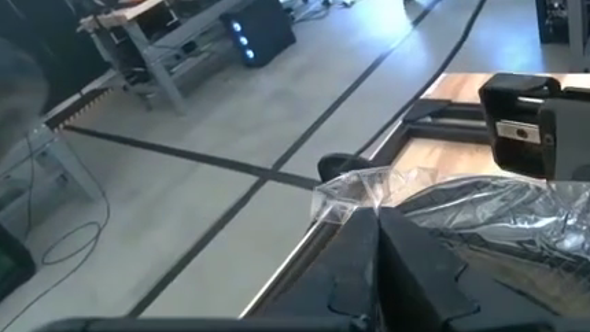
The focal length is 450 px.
**What distance is the spot at pixel (432, 59) from the camera at? Measure in metres. Round it.**
approx. 2.7 m

**Estimate the distance between the camera and the spot at pixel (338, 30). Measure in metres. Round it.**
approx. 3.8 m

**Where along the depth axis is the spot at pixel (357, 227), counting from the camera? Measure in metres. Round it.**
approx. 0.1 m

**Along the viewing direction, how far away is the spot at pixel (83, 159)? Measure in metres. Round it.**
approx. 3.7 m

**nearer the camera? the spot at pixel (106, 74) or the spot at pixel (368, 80)**
the spot at pixel (368, 80)

**The spot at pixel (357, 227) is how far from the spot at pixel (368, 80)? Measure in metres. Round it.**
approx. 2.9 m

**distance from the spot at pixel (202, 29) to the spot at pixel (83, 159)? Measure in metres. Round it.**
approx. 1.4 m

**Range to the spot at pixel (202, 29)? Measure in metres. Round it.**
approx. 3.6 m

